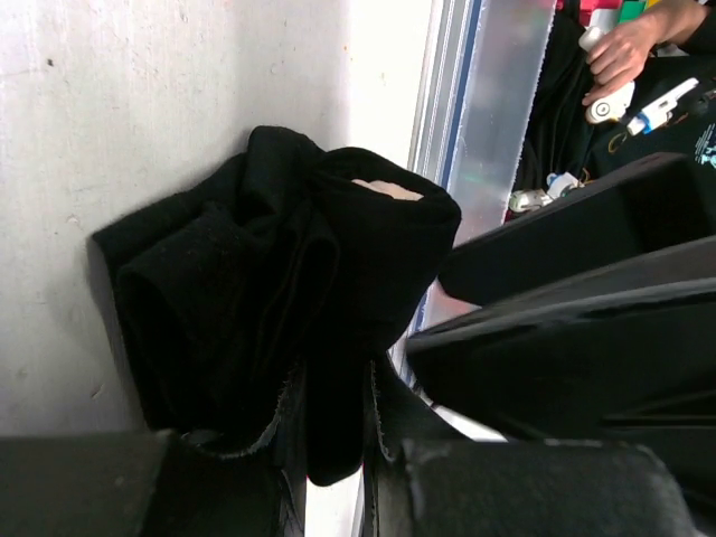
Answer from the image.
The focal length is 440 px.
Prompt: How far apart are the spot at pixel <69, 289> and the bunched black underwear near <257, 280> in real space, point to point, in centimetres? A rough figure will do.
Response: Close to 3 cm.

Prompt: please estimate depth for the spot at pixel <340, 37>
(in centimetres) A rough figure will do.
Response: The camera is 13 cm from the spot at pixel <340, 37>.

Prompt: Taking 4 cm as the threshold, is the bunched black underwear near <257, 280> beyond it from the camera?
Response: Yes.

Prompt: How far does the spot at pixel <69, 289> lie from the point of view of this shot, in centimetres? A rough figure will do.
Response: I'd estimate 7 cm.

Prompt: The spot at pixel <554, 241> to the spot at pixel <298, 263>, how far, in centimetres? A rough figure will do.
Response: Straight line: 8 cm.

